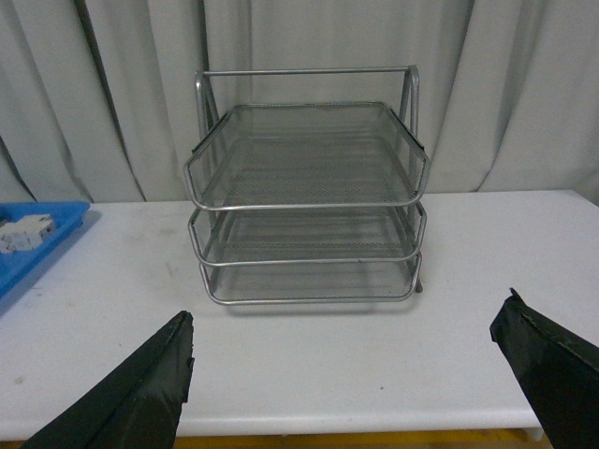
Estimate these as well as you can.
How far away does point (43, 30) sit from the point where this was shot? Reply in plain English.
Looks like 0.539 meters.
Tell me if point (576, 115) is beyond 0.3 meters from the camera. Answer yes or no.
yes
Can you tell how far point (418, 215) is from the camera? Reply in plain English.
0.409 meters from the camera.
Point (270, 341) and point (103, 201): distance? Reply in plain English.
I get 0.503 meters.
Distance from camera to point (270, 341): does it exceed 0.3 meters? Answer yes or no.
yes
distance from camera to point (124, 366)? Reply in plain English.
About 0.077 meters.
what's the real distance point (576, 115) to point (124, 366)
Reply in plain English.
Approximately 0.777 meters.
